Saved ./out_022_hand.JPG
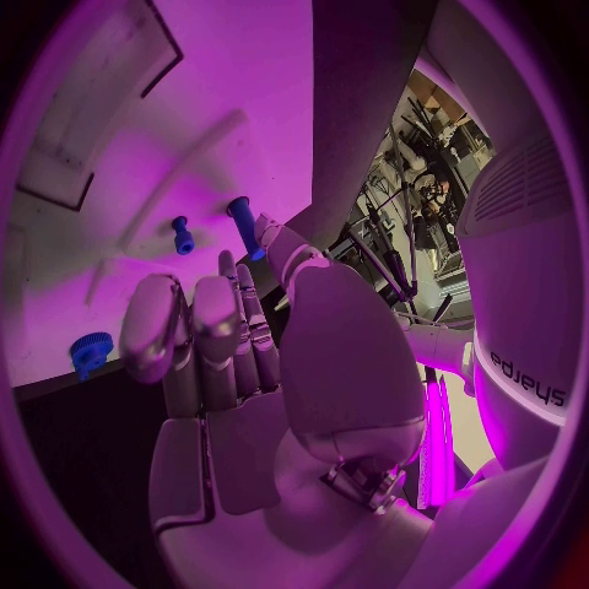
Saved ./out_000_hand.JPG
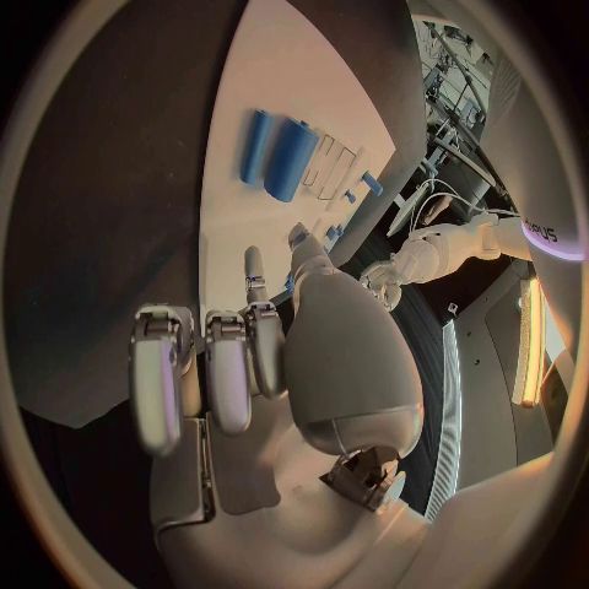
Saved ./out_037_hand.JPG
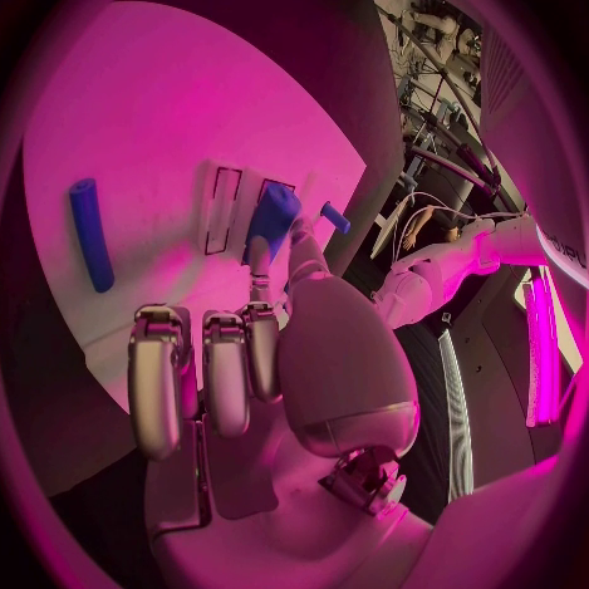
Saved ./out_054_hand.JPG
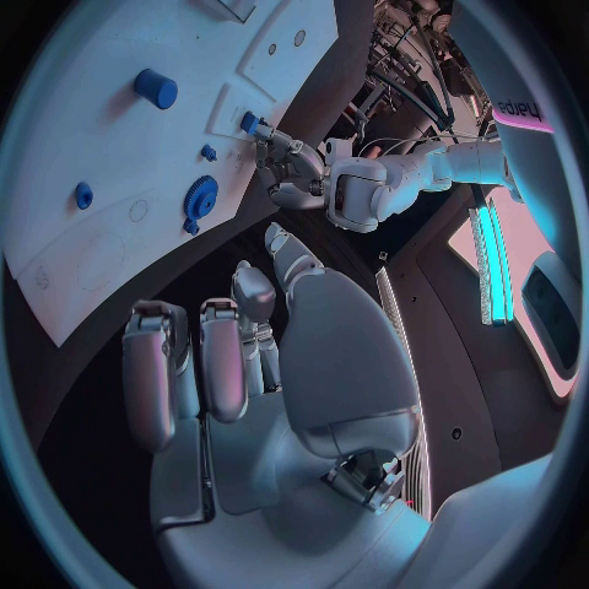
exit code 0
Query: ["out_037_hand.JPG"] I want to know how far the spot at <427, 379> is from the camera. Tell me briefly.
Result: It's about 133.6cm away.
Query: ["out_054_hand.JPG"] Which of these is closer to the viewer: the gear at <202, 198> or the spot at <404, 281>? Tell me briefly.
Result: The gear at <202, 198> is the nearer one.
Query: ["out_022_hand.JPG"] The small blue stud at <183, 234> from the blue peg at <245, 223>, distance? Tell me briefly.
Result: About 4.6cm apart.
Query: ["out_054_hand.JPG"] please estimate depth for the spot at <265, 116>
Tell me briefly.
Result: The camera is 20.8cm from the spot at <265, 116>.
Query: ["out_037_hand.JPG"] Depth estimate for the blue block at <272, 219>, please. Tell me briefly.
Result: It's roughly 12.2cm from the lens.
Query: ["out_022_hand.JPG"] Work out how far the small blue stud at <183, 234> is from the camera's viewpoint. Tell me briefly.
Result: Its depth is about 9.7cm.
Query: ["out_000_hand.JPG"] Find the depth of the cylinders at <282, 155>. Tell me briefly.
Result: I'd estimate 13.0cm.
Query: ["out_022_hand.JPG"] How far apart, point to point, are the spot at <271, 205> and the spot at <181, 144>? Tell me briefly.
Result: That's roughly 11.5cm.
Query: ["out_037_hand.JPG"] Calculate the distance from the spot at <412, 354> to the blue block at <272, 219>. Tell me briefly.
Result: roughly 186.3cm
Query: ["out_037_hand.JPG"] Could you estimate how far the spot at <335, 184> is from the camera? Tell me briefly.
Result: Around 22.0cm.
